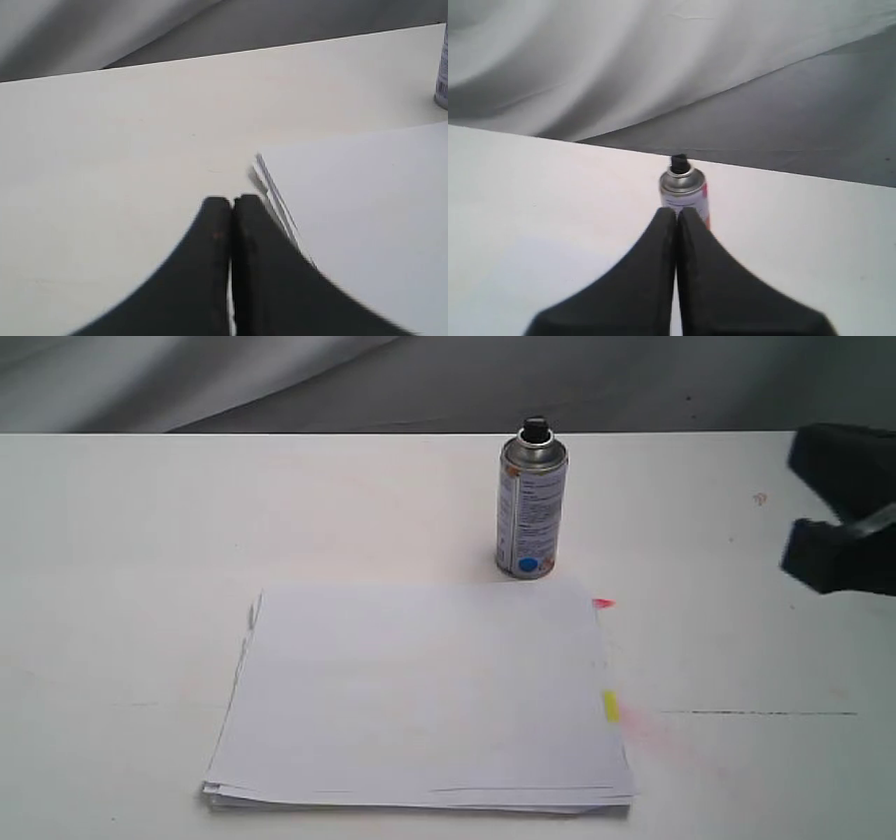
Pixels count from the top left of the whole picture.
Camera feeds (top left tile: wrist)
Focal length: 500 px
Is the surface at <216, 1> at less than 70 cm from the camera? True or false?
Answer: false
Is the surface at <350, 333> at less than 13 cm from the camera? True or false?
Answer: true
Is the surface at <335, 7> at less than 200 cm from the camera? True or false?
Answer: true
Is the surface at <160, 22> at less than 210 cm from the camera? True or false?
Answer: true
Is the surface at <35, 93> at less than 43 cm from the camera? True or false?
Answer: false
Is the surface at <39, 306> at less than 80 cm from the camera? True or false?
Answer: true
